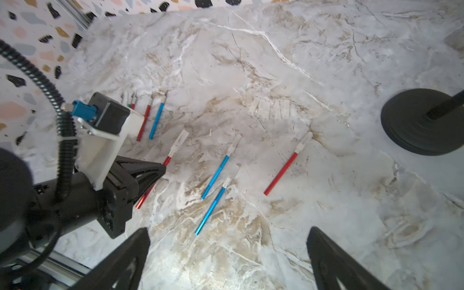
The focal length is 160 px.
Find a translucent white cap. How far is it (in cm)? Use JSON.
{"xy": [232, 147], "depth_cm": 33.8}
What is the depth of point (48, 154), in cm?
46.1
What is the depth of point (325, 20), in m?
0.40
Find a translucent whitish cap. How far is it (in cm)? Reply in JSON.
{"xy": [184, 134], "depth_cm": 38.3}
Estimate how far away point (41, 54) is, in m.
0.57
